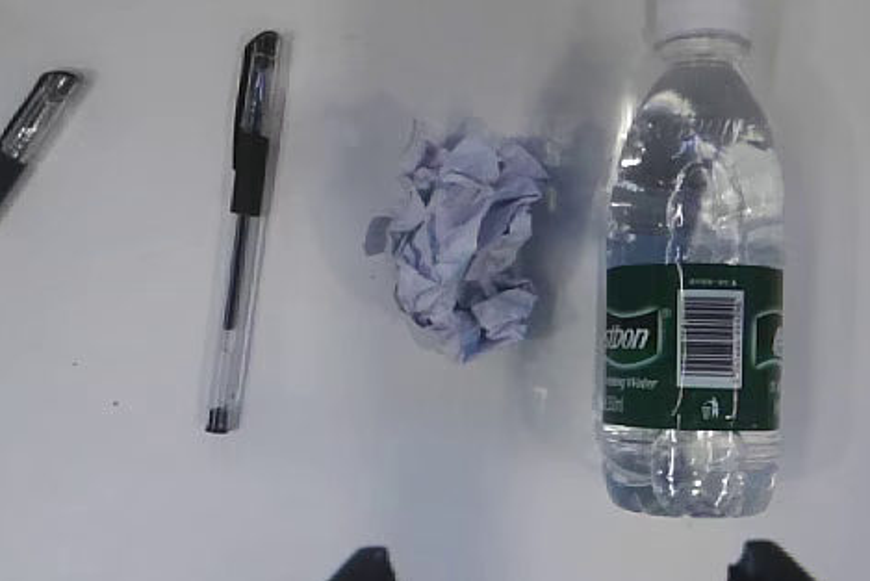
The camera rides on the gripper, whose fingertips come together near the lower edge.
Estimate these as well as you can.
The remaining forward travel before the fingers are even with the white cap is 22cm.
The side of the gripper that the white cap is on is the right.
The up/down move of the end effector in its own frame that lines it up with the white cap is 6cm up.
